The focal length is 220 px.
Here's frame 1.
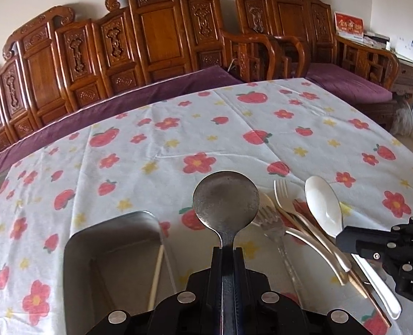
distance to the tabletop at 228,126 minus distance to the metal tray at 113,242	20.3 cm
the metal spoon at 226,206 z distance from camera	13.8 cm
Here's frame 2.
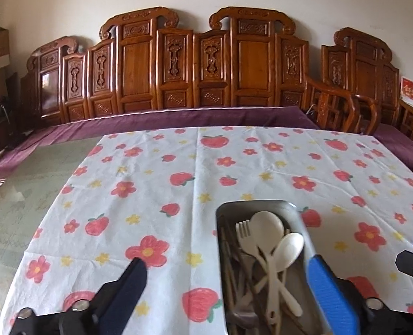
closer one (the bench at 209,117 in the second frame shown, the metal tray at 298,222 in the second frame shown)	the metal tray
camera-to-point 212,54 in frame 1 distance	115.1 cm
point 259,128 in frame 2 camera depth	71.1 cm
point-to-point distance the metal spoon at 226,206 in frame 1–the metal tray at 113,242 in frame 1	18.4 cm
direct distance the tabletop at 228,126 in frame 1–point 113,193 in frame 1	25.7 cm
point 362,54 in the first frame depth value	99.7 cm
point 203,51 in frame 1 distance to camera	113.5 cm
